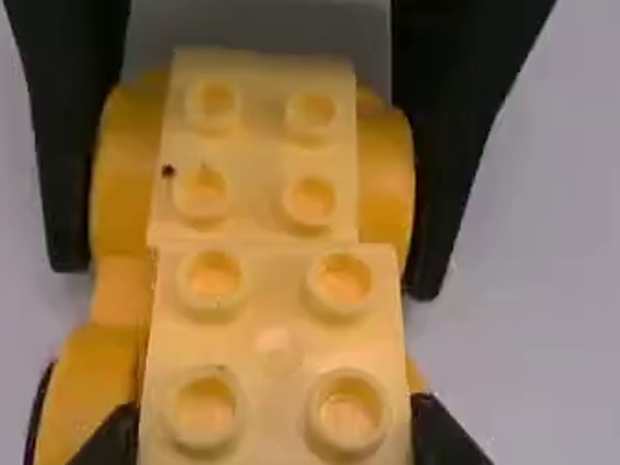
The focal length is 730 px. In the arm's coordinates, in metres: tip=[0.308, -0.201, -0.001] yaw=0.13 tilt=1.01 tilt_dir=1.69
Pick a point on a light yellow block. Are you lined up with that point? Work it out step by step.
Light yellow block: pixel (276, 462)
Going straight down, the gripper lands at: (276, 440)
Error right in the image ~ 0.000 m
Error up in the image ~ -0.005 m
Image right, in the arm's axes = (cos(yaw), sin(yaw)) = (cos(0.13), sin(0.13)) = (0.992, 0.130)
Image up, in the arm's axes = (-sin(yaw), cos(yaw)) = (-0.130, 0.992)
Move = error right * image right + error up * image up = 0.000 * (0.992, 0.130) + (-0.005) * (-0.130, 0.992) = (0.001, -0.005) m
New position = tip + move = (0.308, -0.201) + (0.001, -0.005) = (0.309, -0.206) m
Length of the move = sqrt(0.001**2 + (-0.005)**2) = 0.005 m
Lined up (within 0.02 m)? 0.005 < 0.02, so yes
